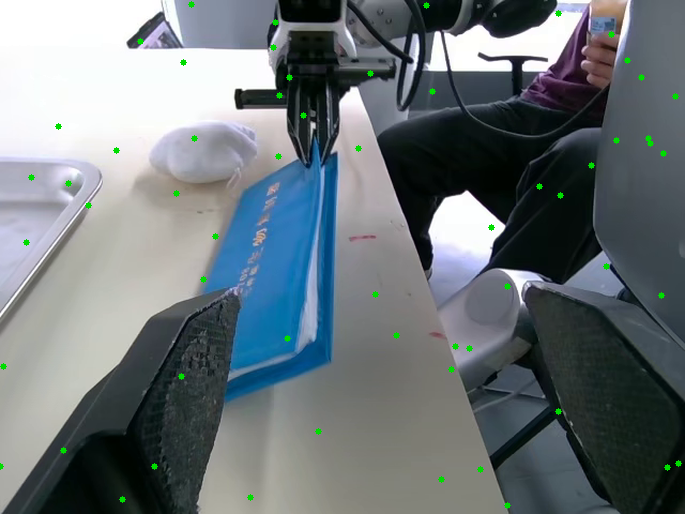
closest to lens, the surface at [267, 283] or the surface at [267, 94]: the surface at [267, 283]
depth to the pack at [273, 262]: 22.4cm
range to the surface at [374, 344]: 24.2cm
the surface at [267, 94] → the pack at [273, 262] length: 18.4cm
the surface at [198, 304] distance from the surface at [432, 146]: 88.5cm
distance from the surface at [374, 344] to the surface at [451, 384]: 4.7cm
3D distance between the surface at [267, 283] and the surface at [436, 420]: 10.9cm
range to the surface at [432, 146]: 90.3cm
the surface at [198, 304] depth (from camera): 8.1cm
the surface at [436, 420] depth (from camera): 21.0cm
